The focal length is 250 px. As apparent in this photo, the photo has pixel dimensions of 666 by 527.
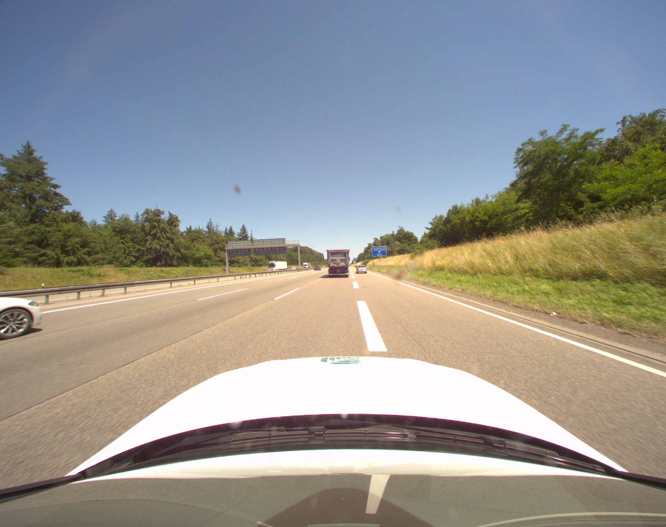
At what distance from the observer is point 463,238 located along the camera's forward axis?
49.3 meters

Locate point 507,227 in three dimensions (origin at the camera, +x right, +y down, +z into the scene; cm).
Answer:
(2083, -414, 3053)

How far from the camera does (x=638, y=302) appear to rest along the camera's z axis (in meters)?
5.70

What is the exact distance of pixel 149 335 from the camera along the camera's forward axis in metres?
5.59

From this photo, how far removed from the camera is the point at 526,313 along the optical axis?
7184mm

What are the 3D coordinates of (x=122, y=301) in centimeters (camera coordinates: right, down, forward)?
(-1005, 184, 1163)

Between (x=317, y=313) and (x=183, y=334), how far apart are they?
144 inches

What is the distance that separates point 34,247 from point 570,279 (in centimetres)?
7448

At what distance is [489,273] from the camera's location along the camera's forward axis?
42.8ft

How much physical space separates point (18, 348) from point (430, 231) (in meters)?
74.9

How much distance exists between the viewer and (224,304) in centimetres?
1030

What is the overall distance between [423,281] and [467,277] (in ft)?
12.8

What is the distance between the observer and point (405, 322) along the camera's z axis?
6.46 m

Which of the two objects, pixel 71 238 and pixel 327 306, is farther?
pixel 71 238

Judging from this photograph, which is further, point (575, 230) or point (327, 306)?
point (575, 230)

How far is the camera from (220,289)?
56.0 ft

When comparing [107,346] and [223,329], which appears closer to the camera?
[107,346]

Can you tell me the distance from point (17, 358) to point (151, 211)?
254ft

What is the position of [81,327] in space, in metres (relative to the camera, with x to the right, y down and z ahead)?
(-6.74, 1.71, 6.55)

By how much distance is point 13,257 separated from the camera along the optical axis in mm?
41949

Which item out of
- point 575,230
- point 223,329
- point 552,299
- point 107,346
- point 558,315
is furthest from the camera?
point 575,230

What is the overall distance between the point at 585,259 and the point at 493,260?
19.2ft

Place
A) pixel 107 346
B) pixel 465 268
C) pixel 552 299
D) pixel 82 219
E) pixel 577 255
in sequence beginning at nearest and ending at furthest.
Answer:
1. pixel 107 346
2. pixel 552 299
3. pixel 577 255
4. pixel 465 268
5. pixel 82 219
